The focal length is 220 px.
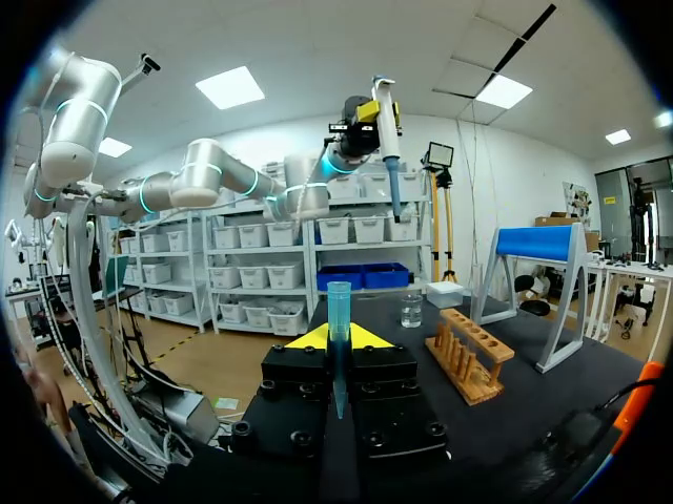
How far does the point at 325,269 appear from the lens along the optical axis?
245.1 centimetres

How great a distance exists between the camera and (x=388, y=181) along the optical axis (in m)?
2.036

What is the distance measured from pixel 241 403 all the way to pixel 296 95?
2.909 meters

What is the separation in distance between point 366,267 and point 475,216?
1599 mm

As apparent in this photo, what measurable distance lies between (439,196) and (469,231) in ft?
2.005

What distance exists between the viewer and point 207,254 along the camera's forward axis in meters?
2.092

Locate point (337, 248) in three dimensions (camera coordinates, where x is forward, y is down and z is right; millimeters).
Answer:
(2016, 31, -36)

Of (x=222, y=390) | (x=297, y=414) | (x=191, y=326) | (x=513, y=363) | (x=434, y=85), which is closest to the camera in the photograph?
(x=297, y=414)

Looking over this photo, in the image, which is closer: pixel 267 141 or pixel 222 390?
pixel 222 390

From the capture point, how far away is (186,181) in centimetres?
44.9

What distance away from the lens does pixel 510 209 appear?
2.476 meters

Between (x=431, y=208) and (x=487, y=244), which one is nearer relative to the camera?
(x=431, y=208)

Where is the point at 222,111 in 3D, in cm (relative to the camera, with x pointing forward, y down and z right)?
(211.3, -166.2, -148.0)

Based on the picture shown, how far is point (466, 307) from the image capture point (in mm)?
667

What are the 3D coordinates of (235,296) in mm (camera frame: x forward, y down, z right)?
(2468, 640, -1307)

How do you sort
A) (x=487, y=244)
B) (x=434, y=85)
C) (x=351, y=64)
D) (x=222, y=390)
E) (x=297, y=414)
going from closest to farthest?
(x=297, y=414)
(x=222, y=390)
(x=351, y=64)
(x=434, y=85)
(x=487, y=244)

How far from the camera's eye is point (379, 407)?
0.075 meters

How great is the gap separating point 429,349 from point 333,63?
2.265 meters

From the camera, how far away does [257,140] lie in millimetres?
2599

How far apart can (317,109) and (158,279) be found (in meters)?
3.079

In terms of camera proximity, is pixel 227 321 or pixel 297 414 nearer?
pixel 297 414

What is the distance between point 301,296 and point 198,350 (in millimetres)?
1271

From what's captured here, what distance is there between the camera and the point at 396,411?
0.072 m
